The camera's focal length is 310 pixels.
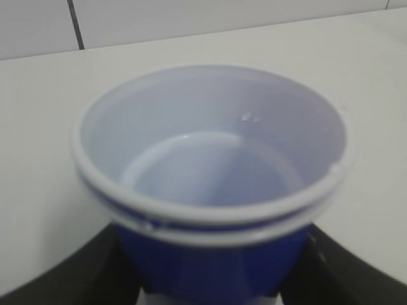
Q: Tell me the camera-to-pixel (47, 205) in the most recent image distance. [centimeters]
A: 16.8cm
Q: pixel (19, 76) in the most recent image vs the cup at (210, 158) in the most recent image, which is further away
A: pixel (19, 76) in the most recent image
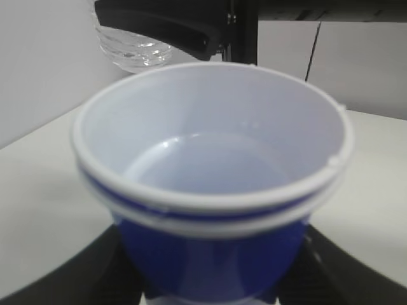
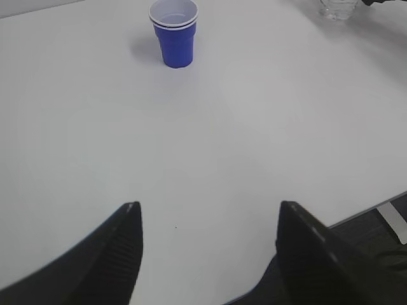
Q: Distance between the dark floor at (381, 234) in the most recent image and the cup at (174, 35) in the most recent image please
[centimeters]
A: 106.4cm
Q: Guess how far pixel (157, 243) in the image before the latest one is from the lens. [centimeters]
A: 6.9cm
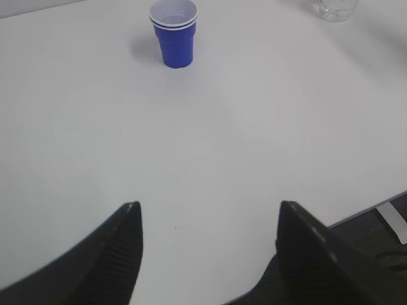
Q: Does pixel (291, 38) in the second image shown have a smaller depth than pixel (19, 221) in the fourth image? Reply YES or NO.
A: NO
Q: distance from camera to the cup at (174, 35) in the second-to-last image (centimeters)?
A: 44.7cm
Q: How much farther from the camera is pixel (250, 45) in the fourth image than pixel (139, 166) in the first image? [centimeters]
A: 43.5cm
